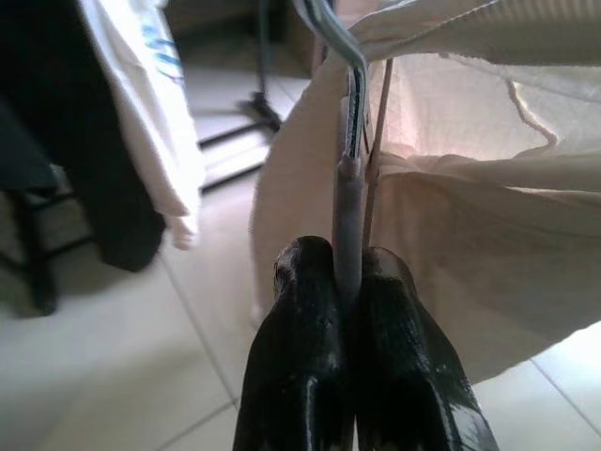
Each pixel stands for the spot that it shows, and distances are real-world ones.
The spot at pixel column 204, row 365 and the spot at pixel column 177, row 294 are 16 cm apart.
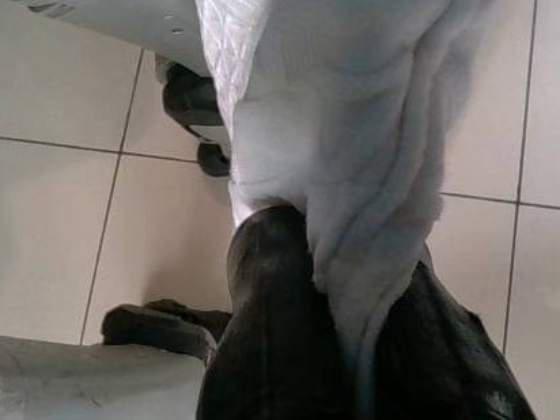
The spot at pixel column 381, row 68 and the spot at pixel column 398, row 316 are 3 cm apart.
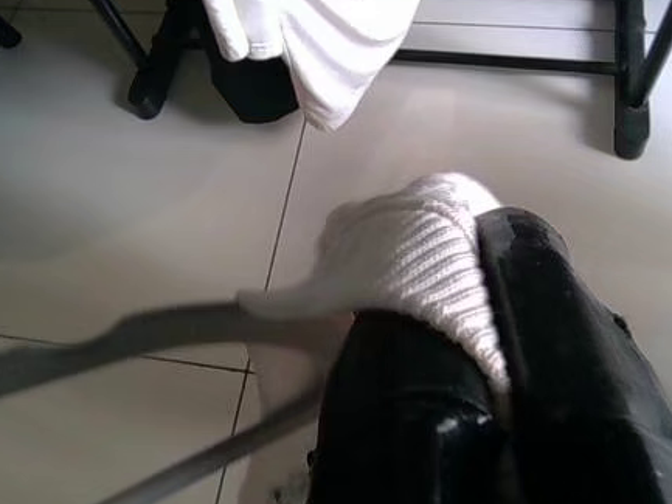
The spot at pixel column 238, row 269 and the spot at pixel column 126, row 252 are 16 cm apart.
